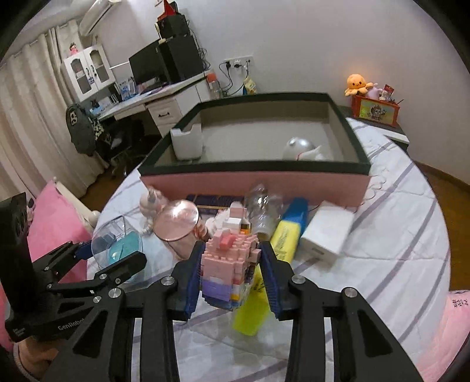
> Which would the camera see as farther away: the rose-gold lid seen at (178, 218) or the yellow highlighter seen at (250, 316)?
The rose-gold lid is farther.
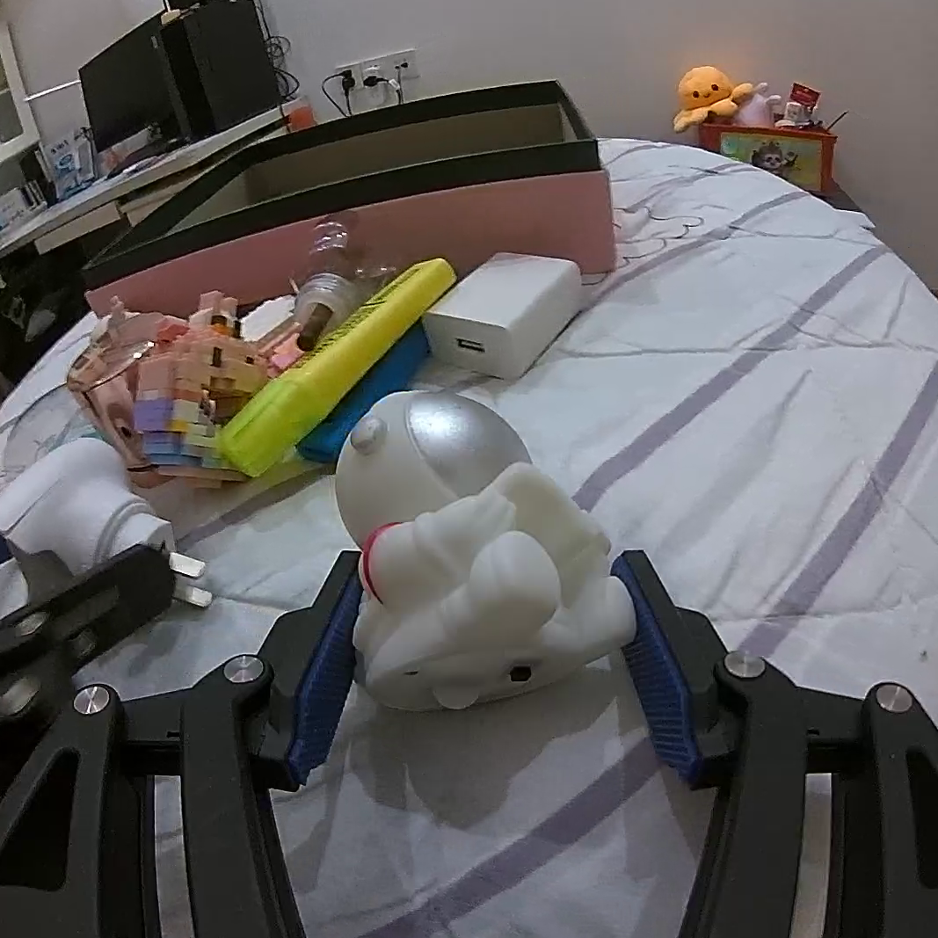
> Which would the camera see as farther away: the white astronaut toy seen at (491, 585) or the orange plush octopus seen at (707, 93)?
The orange plush octopus is farther.
